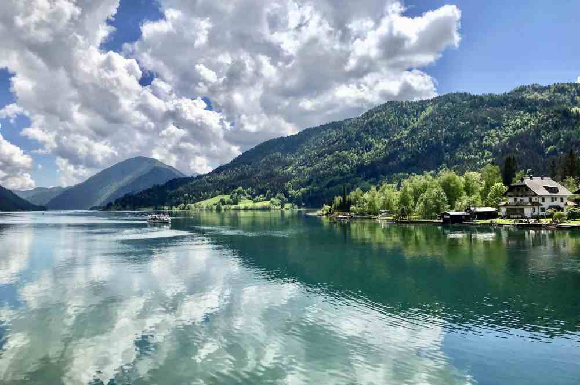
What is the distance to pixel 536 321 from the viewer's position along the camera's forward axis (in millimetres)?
33562

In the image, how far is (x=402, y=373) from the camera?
2466 centimetres

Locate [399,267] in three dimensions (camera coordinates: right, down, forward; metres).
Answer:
(19.51, 13.23, 62.38)

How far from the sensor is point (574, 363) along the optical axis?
82.8ft

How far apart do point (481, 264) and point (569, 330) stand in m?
30.8

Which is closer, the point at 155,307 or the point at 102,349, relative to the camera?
the point at 102,349

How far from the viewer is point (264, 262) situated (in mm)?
71875

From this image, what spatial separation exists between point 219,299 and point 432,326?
25.1 m

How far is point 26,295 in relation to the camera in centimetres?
4784

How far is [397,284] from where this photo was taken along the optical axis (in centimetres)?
4941

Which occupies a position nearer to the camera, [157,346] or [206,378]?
[206,378]

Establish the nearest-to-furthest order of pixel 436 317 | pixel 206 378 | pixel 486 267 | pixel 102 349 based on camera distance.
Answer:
pixel 206 378, pixel 102 349, pixel 436 317, pixel 486 267

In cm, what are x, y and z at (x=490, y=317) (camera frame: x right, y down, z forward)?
(1996, 1245, 3500)

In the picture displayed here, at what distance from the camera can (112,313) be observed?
39031mm

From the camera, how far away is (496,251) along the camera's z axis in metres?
73.8

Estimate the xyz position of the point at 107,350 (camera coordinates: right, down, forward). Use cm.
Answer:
(-1524, 1320, 2936)

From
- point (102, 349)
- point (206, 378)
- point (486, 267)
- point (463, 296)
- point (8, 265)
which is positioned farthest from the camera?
point (8, 265)

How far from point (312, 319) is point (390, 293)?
13.6 m

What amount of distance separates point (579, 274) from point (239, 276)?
5082cm

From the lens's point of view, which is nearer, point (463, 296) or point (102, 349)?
point (102, 349)

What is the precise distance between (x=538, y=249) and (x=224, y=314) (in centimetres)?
7137

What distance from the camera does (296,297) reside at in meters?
45.0

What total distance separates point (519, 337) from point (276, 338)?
2087 cm
